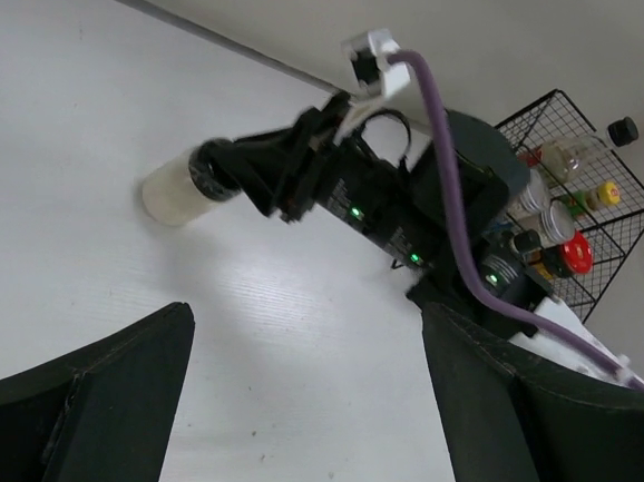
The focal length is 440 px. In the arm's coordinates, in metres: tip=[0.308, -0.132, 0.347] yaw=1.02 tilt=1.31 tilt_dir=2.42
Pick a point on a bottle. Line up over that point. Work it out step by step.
Bottle: pixel (173, 195)
Spot straight below the gripper: (134, 388)
Gap right in the picture ≈ 0.003 m
Gap up in the picture ≈ 0.187 m
Picture right, in the arm's axes = (cos(yaw), sin(yaw)) = (cos(1.02), sin(1.02)) = (0.523, 0.852)
Picture up, in the arm's axes = (-sin(yaw), cos(yaw)) = (-0.852, 0.523)
Move = gap right × picture right + gap up × picture up = 0.003 × (0.523, 0.852) + 0.187 × (-0.852, 0.523) = (-0.158, 0.100) m
New position = tip + move = (0.308, -0.132) + (-0.158, 0.100) = (0.150, -0.032) m
Distance to move = √((-0.158)² + 0.100²) = 0.187 m
Lined up before moving (within 0.02 m)? 0.187 ≥ 0.02, so no
